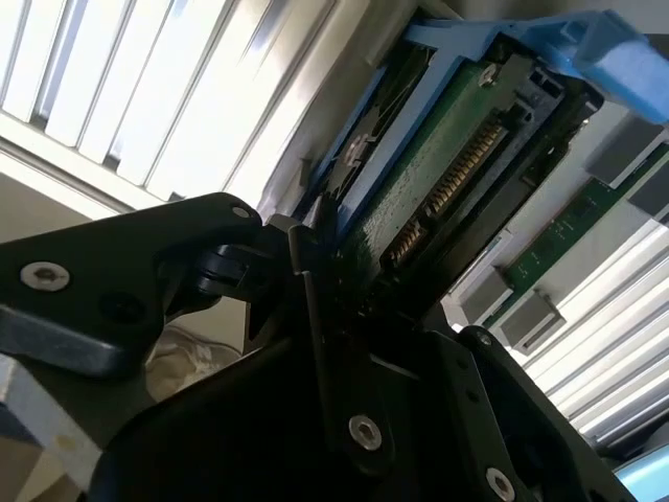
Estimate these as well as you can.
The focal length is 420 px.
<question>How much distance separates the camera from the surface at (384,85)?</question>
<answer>181 mm</answer>
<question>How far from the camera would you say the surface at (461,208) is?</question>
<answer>100 mm</answer>
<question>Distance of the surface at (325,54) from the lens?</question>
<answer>205 mm</answer>
